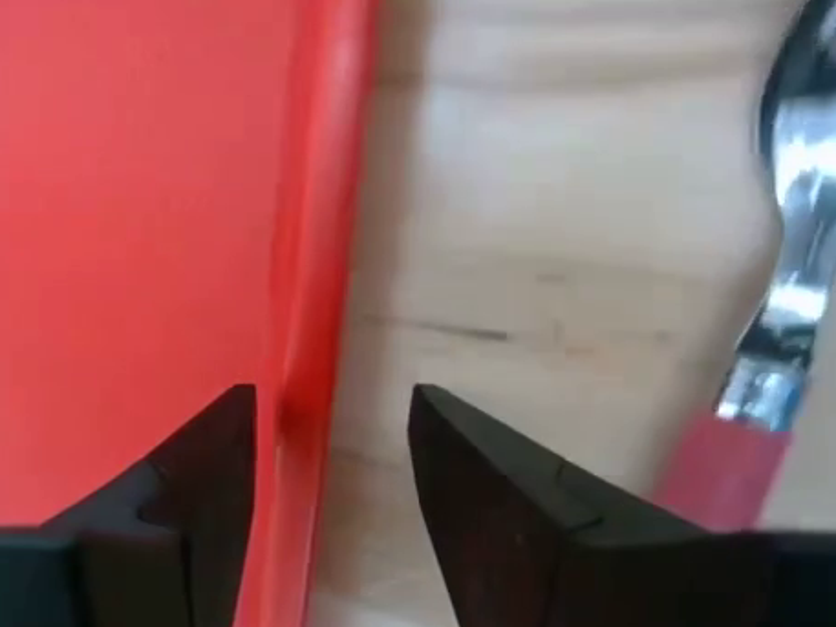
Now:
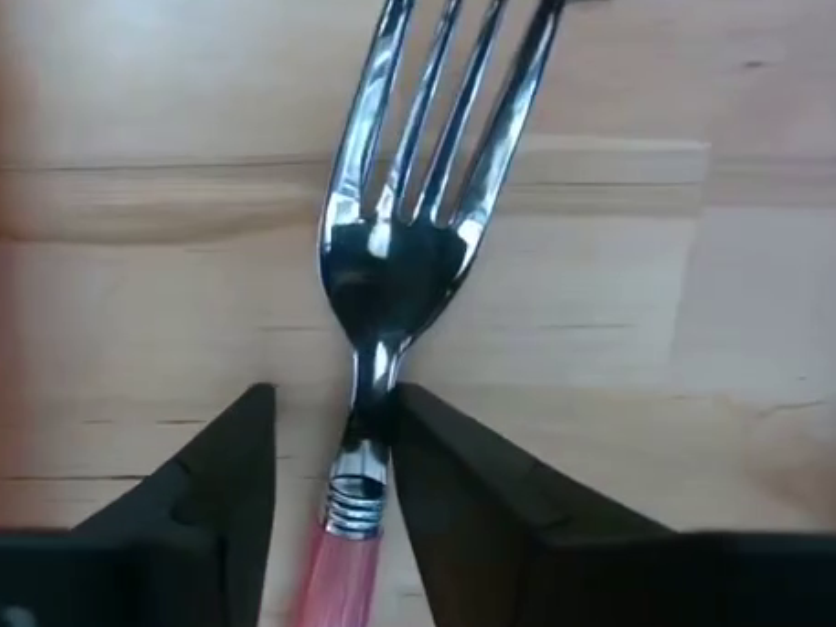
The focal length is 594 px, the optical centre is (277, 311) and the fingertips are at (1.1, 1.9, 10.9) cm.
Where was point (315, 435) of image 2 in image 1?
[710, 313]
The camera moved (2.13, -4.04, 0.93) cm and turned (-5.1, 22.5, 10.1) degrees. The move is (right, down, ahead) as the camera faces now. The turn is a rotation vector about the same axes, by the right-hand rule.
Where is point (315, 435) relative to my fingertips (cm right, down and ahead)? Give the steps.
Match in image 1: (710, 313)
Lens distortion: small
With the camera's turn undone = (710, 313) rotated by (5.1, -22.5, -10.1) degrees = (414, 218)
Shift in y = 218 − 435 = -217 px
Pixels from centre = 218 − 311 = -93 px
Depth = (focal length × move down − pixels from centre × move ahead) / shift = (594 × (-4.04) − (-93) × 0.93) / (-217) = (-2399.76 − (-86.49)) / (-217) = -2313.27 / (-217) = 10.7 cm
Right of the camera = (x − centre x) × depth / focal length = (315 − 277) × 10.7 / 594 = 0.7 cm
Down from the camera = (y − centre y) × depth / focal length = (435 − 311) × 10.7 / 594 = 2.2 cm
Offset = (right, down, depth) − fingertips = (0.7, 2.2, 10.7) − (1.1, 1.9, 10.9) = (-0.4, 0.3, -0.2) cm
Would the fingertips close on that exact spot? yes
